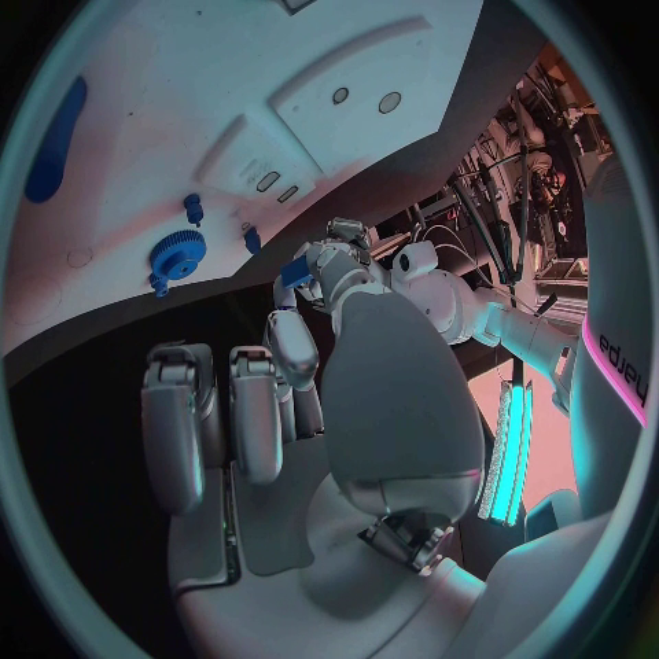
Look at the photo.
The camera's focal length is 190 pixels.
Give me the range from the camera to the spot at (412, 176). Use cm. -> 29.8 cm
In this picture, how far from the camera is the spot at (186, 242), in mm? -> 139 mm
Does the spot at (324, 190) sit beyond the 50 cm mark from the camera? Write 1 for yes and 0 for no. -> 0
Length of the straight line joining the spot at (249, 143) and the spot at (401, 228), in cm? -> 158.3 cm
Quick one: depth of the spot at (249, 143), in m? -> 0.095 m
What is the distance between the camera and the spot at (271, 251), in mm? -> 340 mm
